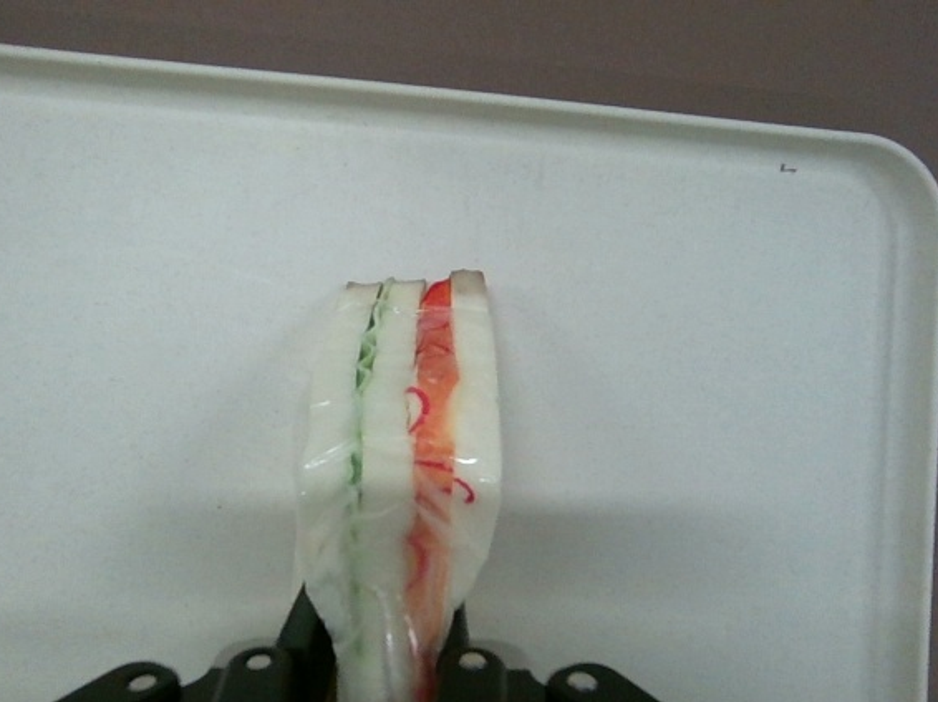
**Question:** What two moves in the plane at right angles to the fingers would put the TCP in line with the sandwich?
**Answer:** Right: 0.2 in, up: 1.5 in

